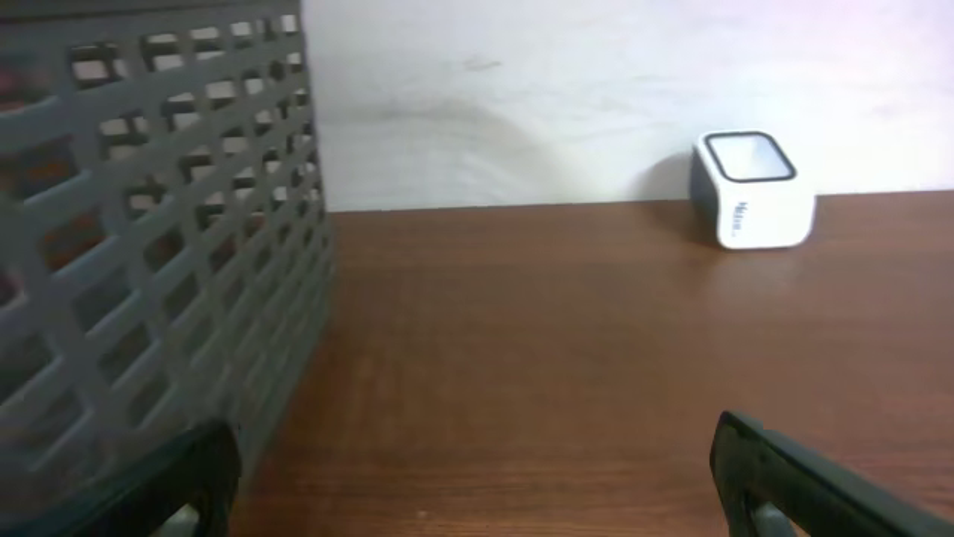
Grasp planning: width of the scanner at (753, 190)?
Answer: about 12.2 centimeters
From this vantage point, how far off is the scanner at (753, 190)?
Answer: about 46.5 centimeters
